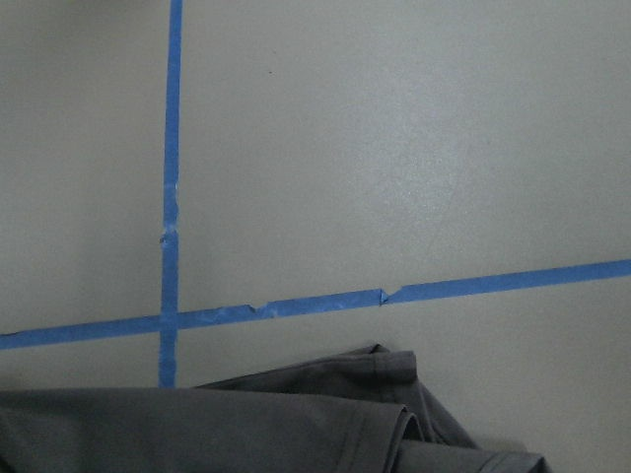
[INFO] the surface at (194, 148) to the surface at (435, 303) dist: 192 millimetres
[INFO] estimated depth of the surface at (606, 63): 341 millimetres
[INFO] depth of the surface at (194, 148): 320 millimetres
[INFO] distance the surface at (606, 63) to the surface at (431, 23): 135 millimetres
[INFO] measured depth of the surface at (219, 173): 310 millimetres
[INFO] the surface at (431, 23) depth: 367 millimetres
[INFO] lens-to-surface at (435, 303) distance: 266 millimetres
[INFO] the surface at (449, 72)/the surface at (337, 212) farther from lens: the surface at (449, 72)
